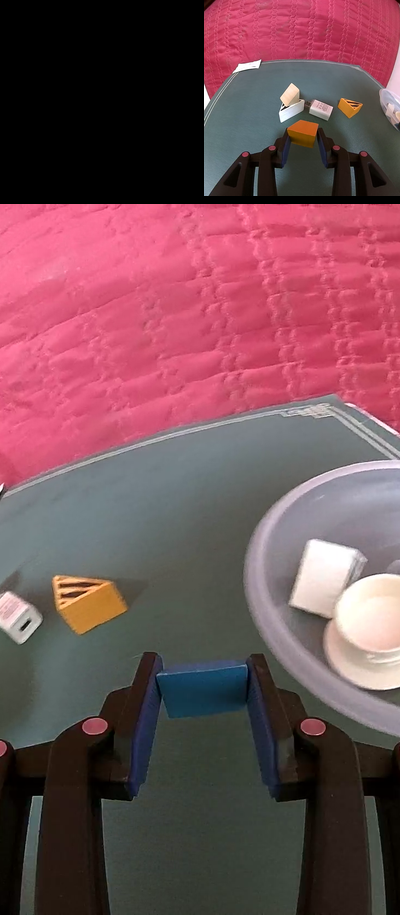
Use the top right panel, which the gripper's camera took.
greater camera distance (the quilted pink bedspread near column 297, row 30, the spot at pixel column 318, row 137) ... quilted pink bedspread near column 297, row 30
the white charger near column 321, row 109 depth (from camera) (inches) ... 7.0
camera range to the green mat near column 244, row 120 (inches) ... 6.7
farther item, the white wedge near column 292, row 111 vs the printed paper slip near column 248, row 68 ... printed paper slip
